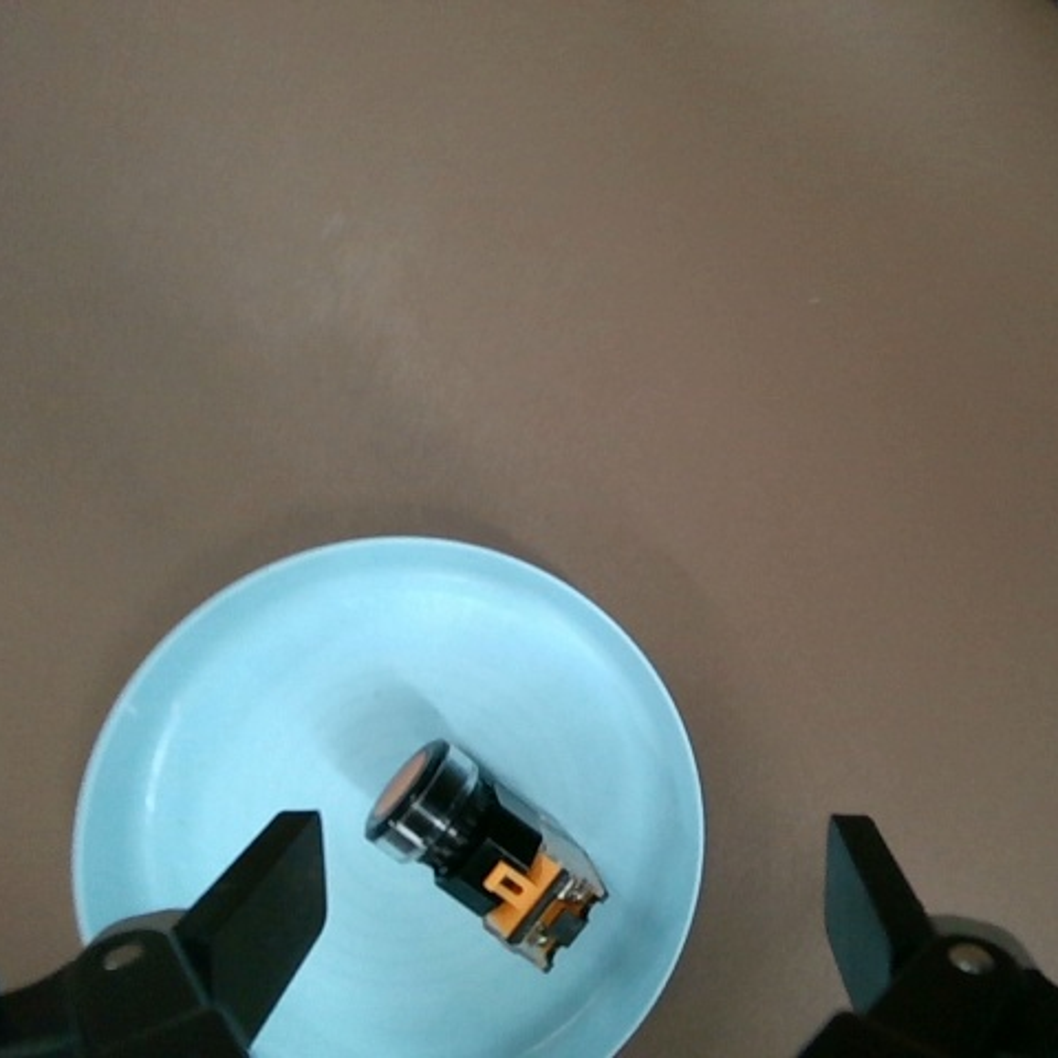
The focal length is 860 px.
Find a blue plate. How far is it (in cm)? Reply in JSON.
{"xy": [360, 651], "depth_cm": 27.2}
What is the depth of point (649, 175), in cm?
29.8
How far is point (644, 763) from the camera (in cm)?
27.6
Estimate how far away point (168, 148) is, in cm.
27.8
